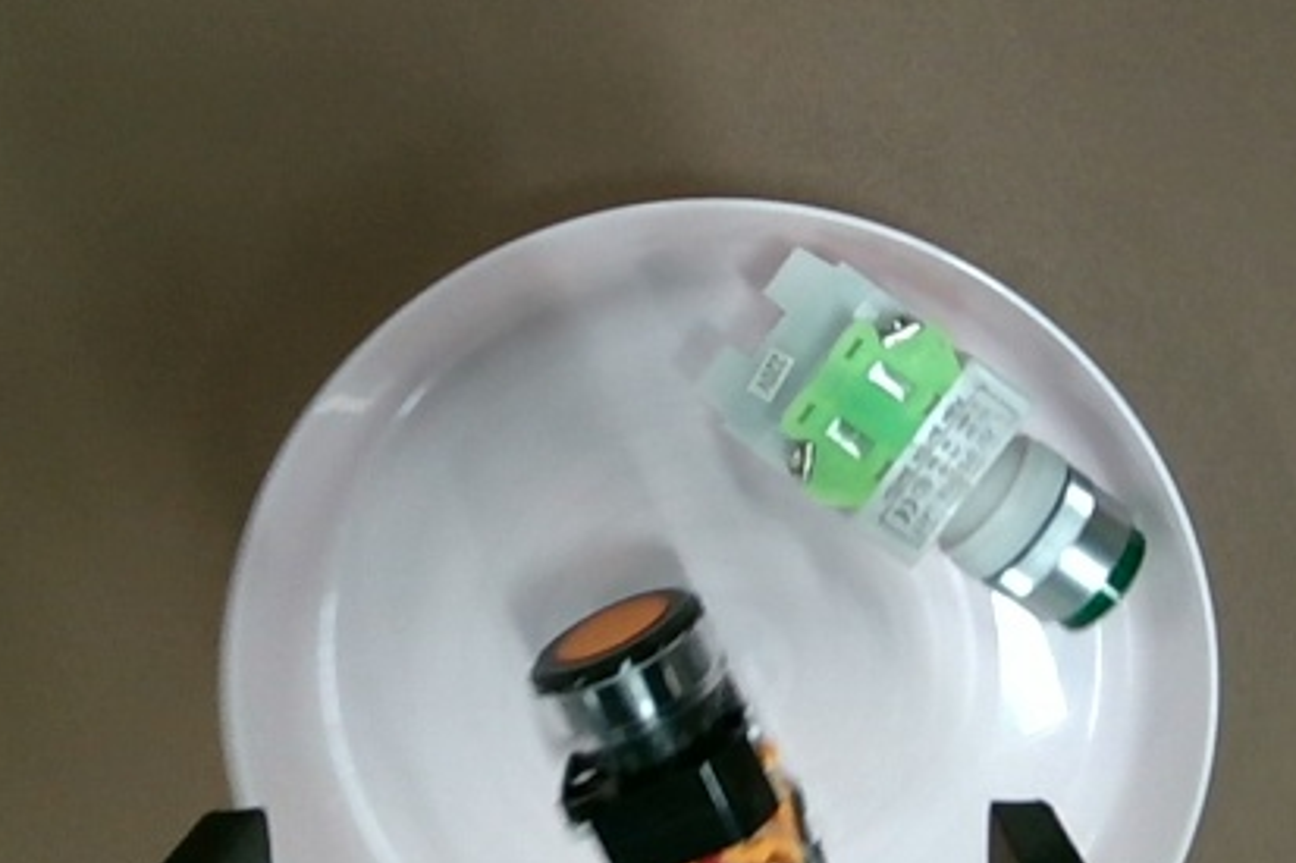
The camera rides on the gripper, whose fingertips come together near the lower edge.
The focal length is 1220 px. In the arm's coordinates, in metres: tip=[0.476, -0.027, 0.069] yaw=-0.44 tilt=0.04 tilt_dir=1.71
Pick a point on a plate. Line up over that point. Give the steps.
Plate: at (422, 604)
Spot straight below the gripper: (651, 705)
Gap right in the image ≈ -0.047 m
Gap up in the image ≈ 0.010 m
Image right, in the arm's axes = (cos(yaw), sin(yaw)) = (cos(-0.44), sin(-0.44)) = (0.905, -0.426)
Image up, in the arm's axes = (-sin(yaw), cos(yaw)) = (0.426, 0.905)
Move = gap right · image right + gap up · image up = -0.047 · (0.905, -0.426) + 0.010 · (0.426, 0.905) = (-0.038, 0.029) m
Goal = tip + move = (0.476, -0.027) + (-0.038, 0.029) = (0.438, 0.002) m
Length of the move = √((-0.038)² + 0.029²) = 0.048 m
Lined up before the move (within 0.02 m)? 0.048 ≥ 0.02, so no
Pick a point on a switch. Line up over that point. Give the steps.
Switch: at (676, 804)
Spot straight below the gripper: (651, 705)
Gap right in the image ≈ 0.004 m
Gap up in the image ≈ -0.019 m
Image right, in the arm's axes = (cos(yaw), sin(yaw)) = (cos(-0.44), sin(-0.44)) = (0.905, -0.426)
Image up, in the arm's axes = (-sin(yaw), cos(yaw)) = (0.426, 0.905)
Move = gap right · image right + gap up · image up = 0.004 · (0.905, -0.426) + (-0.019) · (0.426, 0.905) = (-0.004, -0.019) m
Goal = tip + move = (0.476, -0.027) + (-0.004, -0.019) = (0.472, -0.046) m
Length of the move = √((-0.004)² + (-0.019)²) = 0.019 m
Lined up before the move (within 0.02 m)? 0.019 < 0.02, so yes
